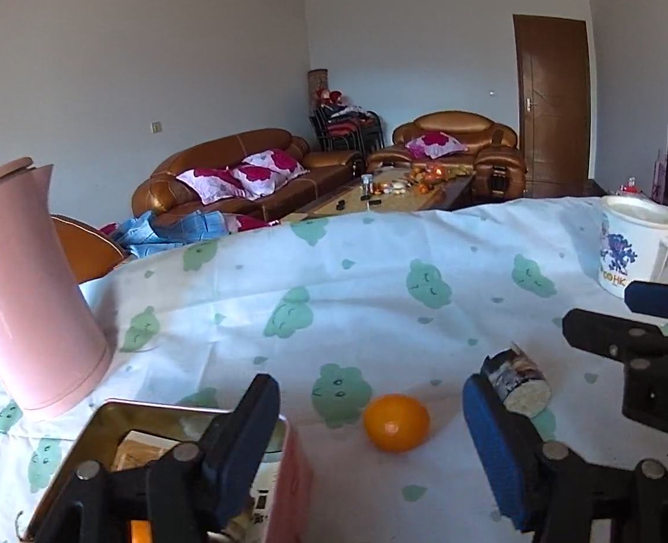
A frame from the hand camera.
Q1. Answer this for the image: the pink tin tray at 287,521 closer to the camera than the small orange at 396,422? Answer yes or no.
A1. yes

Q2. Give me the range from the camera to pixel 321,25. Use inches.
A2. 151.2 in

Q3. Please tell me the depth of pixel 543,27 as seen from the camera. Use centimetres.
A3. 281.3 cm

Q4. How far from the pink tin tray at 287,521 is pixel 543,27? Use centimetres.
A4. 457.3 cm

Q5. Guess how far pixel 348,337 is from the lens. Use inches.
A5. 12.2 in

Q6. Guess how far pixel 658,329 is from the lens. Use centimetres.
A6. 8.7 cm

